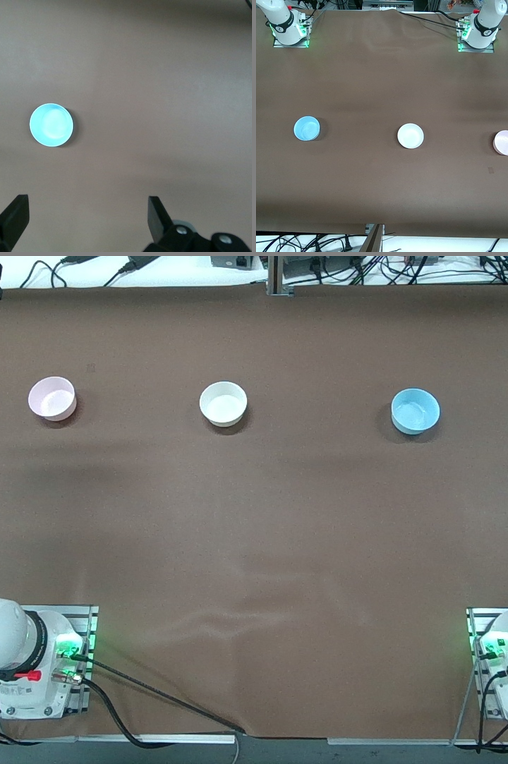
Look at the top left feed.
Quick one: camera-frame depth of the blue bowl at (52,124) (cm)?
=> 59.5 centimetres
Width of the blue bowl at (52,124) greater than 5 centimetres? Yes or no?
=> yes
